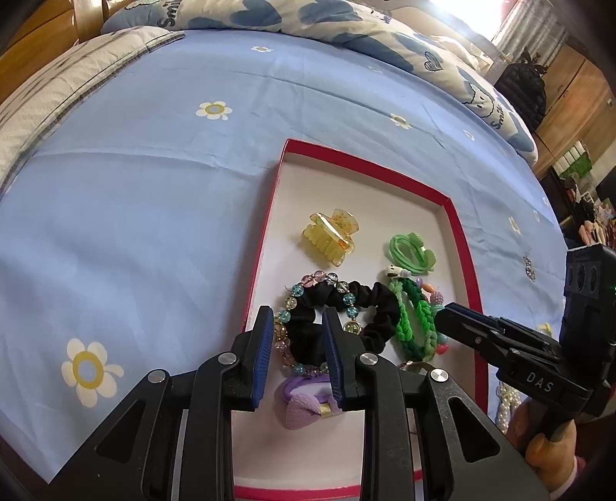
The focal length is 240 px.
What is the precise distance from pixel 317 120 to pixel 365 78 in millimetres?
302

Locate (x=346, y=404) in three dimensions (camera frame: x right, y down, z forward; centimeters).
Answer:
(1.6, 4.8, 6.3)

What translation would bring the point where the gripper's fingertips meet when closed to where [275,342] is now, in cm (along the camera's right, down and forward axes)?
(-1.3, 2.1, 1.1)

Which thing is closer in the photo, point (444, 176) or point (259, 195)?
point (259, 195)

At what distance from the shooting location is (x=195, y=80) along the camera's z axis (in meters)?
0.277

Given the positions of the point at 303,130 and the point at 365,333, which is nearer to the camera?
the point at 365,333

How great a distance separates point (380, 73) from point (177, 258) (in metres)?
0.682

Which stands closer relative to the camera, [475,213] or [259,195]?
[259,195]

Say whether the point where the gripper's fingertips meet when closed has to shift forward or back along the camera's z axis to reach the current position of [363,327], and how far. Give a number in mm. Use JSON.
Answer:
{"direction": "forward", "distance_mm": 33}

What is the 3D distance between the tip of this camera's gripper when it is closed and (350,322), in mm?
41

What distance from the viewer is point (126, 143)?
19.4 centimetres

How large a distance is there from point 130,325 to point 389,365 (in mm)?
153

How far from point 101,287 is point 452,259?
33.3 cm

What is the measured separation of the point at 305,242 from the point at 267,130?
6.00 inches

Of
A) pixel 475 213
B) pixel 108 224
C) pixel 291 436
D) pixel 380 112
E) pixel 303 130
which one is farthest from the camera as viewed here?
pixel 380 112

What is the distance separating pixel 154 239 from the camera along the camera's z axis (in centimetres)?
15.9

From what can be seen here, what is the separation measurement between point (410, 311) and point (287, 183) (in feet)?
0.530

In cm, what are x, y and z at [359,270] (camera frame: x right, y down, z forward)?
(5.2, 1.3, 19.3)

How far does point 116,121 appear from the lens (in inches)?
8.10

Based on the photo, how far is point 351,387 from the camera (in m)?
0.066

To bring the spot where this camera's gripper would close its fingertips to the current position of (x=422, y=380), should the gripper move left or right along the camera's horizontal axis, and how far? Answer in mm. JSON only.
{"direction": "right", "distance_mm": 42}

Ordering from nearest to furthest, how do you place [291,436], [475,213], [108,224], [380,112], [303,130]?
[291,436], [108,224], [303,130], [475,213], [380,112]

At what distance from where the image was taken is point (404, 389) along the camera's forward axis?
6.1cm

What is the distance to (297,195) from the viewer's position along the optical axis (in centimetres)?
21.4

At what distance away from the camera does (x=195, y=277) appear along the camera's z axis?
155mm

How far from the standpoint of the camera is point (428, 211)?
0.849 feet

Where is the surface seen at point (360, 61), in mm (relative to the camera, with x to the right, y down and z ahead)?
(183, -556, 500)
